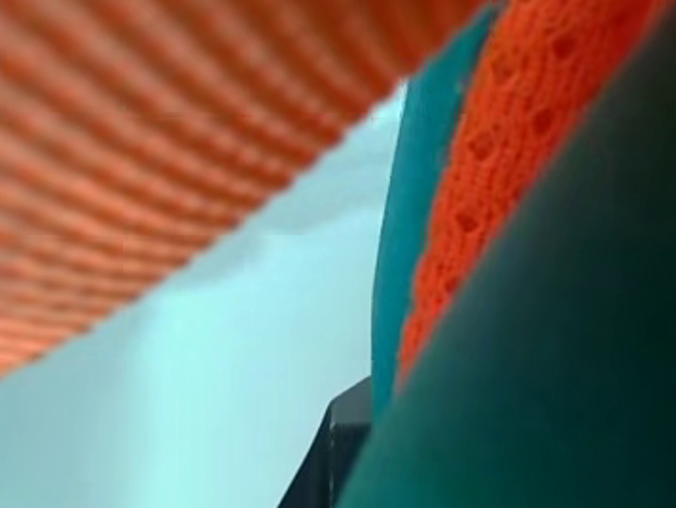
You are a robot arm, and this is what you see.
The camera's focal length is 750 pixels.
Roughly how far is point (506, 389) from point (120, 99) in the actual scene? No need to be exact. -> The 3D distance between point (506, 389) and point (120, 99) comes to 4 cm.
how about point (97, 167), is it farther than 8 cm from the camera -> No
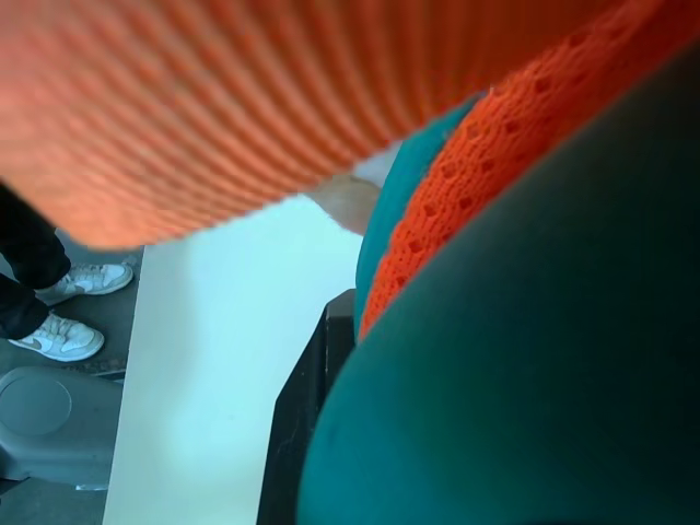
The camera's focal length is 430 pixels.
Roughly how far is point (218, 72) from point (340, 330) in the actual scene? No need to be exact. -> The 3D distance between point (218, 72) and point (340, 330) comes to 6 cm.
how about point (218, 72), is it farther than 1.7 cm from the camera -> Yes
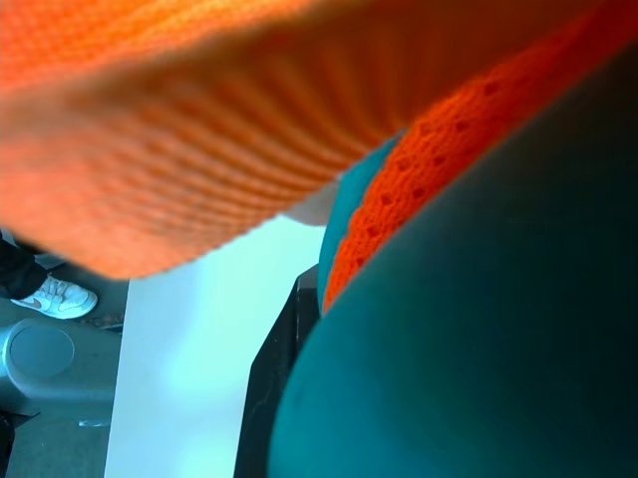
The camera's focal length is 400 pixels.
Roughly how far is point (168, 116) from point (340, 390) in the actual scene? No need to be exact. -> The 3D distance between point (168, 116) and point (340, 390) comes to 6 cm.
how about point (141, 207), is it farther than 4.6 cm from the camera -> Yes
